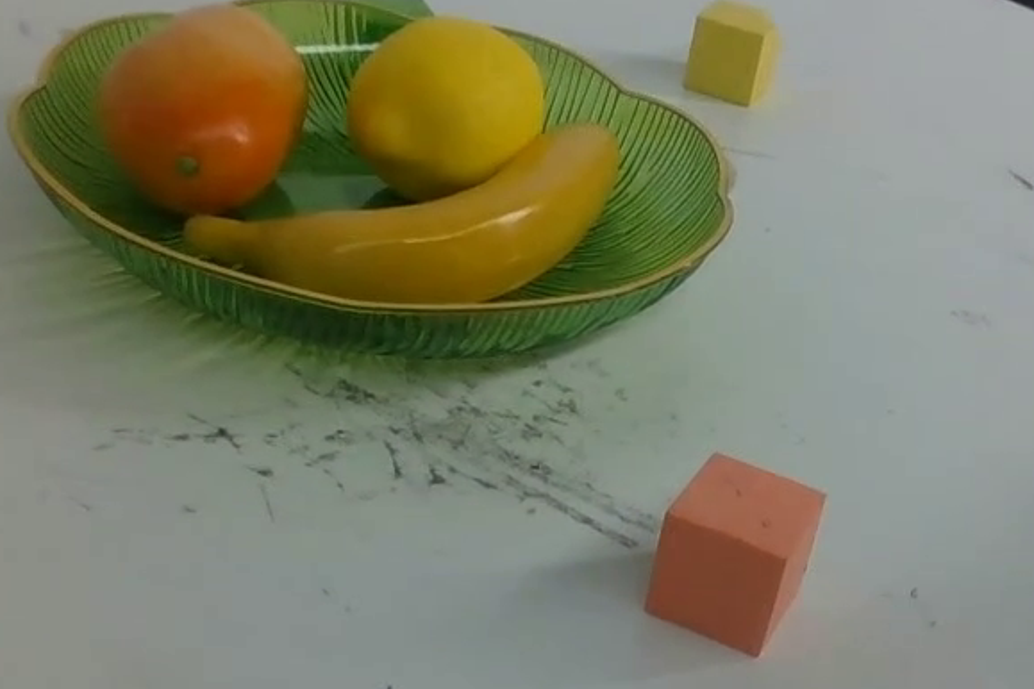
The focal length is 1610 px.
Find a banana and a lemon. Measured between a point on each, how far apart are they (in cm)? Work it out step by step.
Banana: pixel (456, 247), depth ≈ 53.8 cm
Lemon: pixel (449, 100), depth ≈ 57.0 cm
Offset across the image ≈ 5.7 cm
Depth offset = 57.0 − 53.8 = 3.2 cm
Distance = √(offset across the image² + depth offset²) = √(5.7² + 3.2²) = 6.5 cm
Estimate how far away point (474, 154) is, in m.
0.57
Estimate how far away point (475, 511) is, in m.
0.49
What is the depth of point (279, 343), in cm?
53.1
